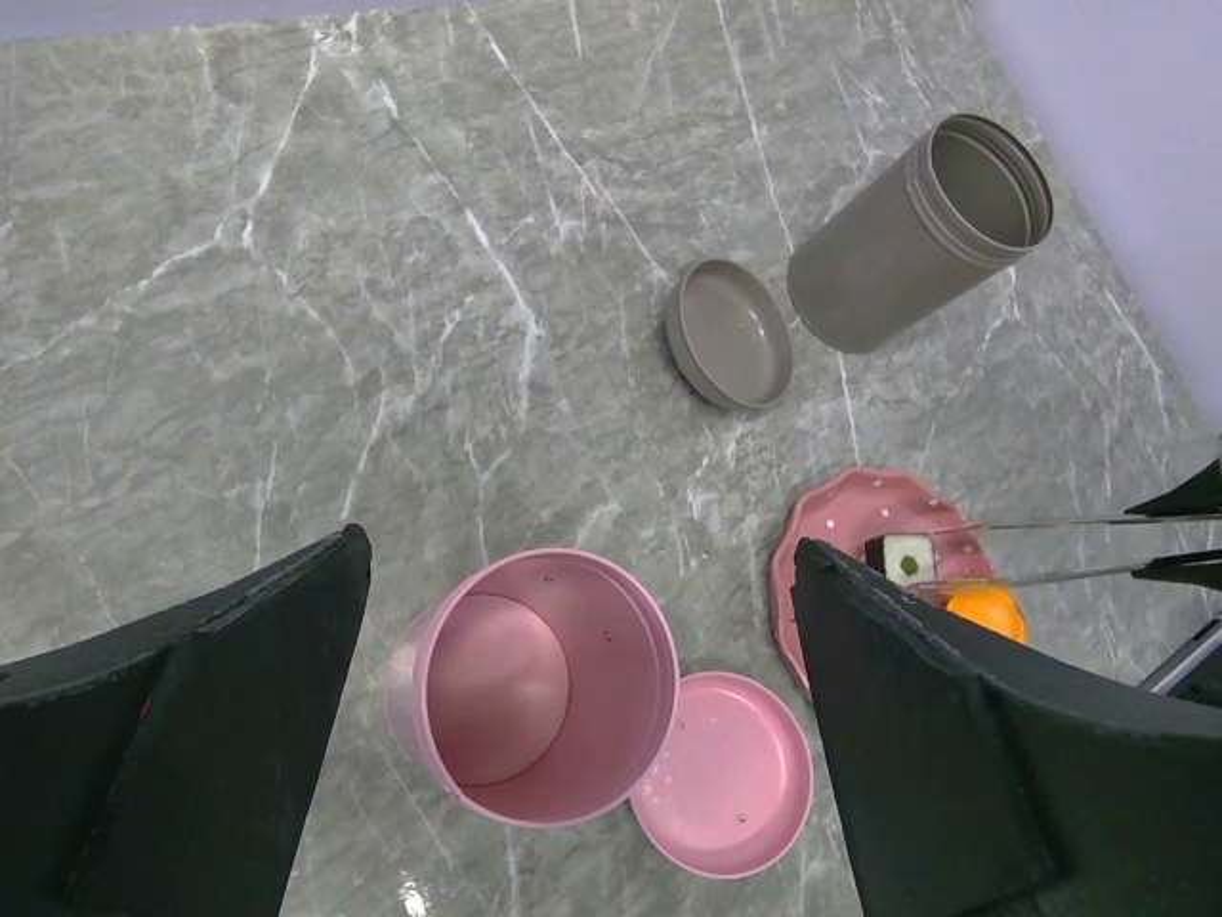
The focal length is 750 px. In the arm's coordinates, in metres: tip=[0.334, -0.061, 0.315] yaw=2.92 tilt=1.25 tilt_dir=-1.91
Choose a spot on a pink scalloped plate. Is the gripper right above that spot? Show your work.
Pink scalloped plate: pixel (863, 505)
Spot straight below the gripper: (416, 665)
Error right in the image: about 0.308 m
Error up in the image: about 0.125 m
Image right, in the arm's axes = (cos(yaw), sin(yaw)) = (cos(2.92), sin(2.92)) = (-0.976, 0.220)
Image up, in the arm's axes = (-sin(yaw), cos(yaw)) = (-0.220, -0.976)
Move = error right * image right + error up * image up = 0.308 * (-0.976, 0.220) + 0.125 * (-0.220, -0.976) = (-0.328, -0.054) m
New position = tip + move = (0.334, -0.061) + (-0.328, -0.054) = (0.006, -0.115) m
Distance to move = sqrt((-0.328)^2 + (-0.054)^2) = 0.332 m
Lined up (within 0.02 m)? 0.332 >= 0.02, so no
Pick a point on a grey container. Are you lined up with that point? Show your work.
Grey container: pixel (863, 287)
Spot straight below the gripper: (416, 665)
Error right in the image: about 0.278 m
Error up in the image: about 0.267 m
Image right, in the arm's axes = (cos(yaw), sin(yaw)) = (cos(2.92), sin(2.92)) = (-0.976, 0.220)
Image up, in the arm's axes = (-sin(yaw), cos(yaw)) = (-0.220, -0.976)
Move = error right * image right + error up * image up = 0.278 * (-0.976, 0.220) + 0.267 * (-0.220, -0.976) = (-0.330, -0.199) m
New position = tip + move = (0.334, -0.061) + (-0.330, -0.199) = (0.004, -0.260) m
Distance to move = sqrt((-0.330)^2 + (-0.199)^2) = 0.385 m
Lined up (within 0.02 m)? 0.385 >= 0.02, so no
